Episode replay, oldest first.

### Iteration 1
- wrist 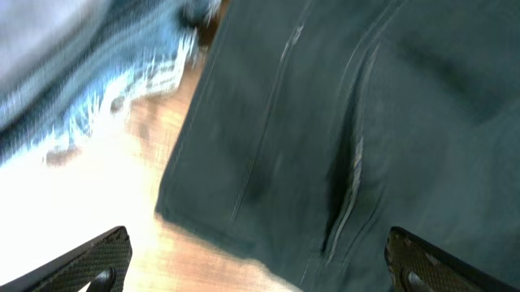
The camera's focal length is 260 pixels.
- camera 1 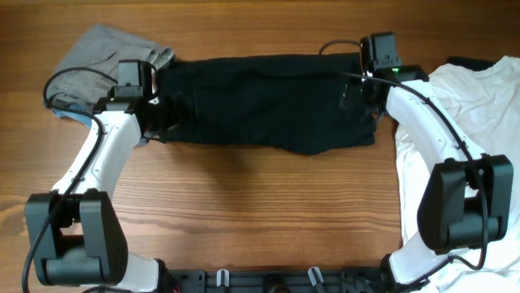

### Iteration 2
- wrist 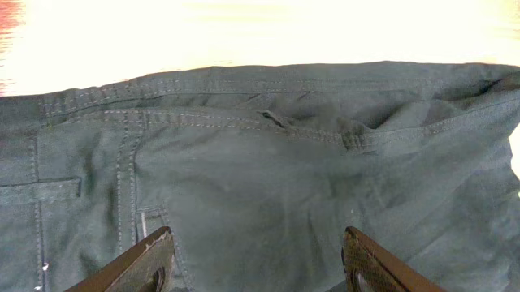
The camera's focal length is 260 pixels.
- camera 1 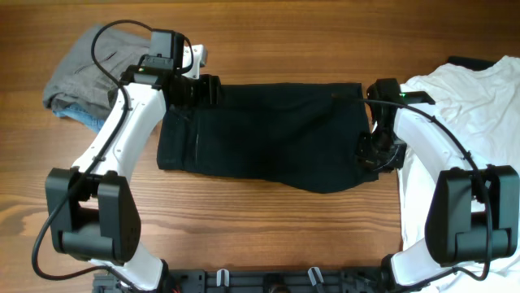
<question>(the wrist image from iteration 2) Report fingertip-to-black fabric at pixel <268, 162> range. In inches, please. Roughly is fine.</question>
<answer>Around 5 inches.</answer>
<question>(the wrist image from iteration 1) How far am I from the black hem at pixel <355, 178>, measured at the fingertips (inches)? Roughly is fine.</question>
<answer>Around 5 inches.</answer>
